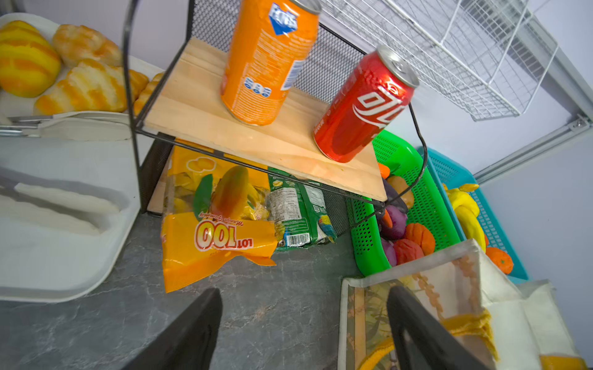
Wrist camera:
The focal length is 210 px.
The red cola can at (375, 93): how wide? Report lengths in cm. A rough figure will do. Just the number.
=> 6
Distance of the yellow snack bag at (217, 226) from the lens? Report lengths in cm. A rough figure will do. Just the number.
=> 24
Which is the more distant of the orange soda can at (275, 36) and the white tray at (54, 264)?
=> white tray
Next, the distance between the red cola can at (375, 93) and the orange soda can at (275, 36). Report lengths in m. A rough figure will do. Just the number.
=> 0.10
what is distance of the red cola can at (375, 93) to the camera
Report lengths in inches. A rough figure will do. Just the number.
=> 8
